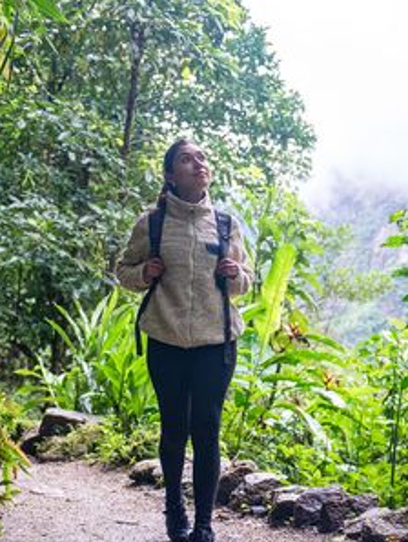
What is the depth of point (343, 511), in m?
4.29
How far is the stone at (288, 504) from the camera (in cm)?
445.7
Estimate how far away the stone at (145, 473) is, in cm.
552.3
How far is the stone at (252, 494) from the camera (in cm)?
481.2
